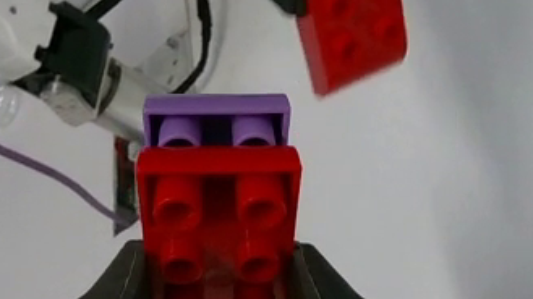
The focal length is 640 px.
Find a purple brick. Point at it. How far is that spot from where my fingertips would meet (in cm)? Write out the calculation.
Where the fingertips would meet: at (221, 259), depth ≈ 14.9 cm
Purple brick: at (230, 118), depth ≈ 13.7 cm
Forward = object depth - fingertip depth = 13.7 - 14.9 = -1.2 cm
Right of the fingertips ≈ 0.2 cm
Down from the fingertips ≈ -3.2 cm
Straight-line distance = √(forward² + right² + down²) = √((-1.2)² + 0.2² + (-3.2)²) = 3.4 cm
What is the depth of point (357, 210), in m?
0.442
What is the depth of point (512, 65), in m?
0.396
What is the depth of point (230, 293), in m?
0.139
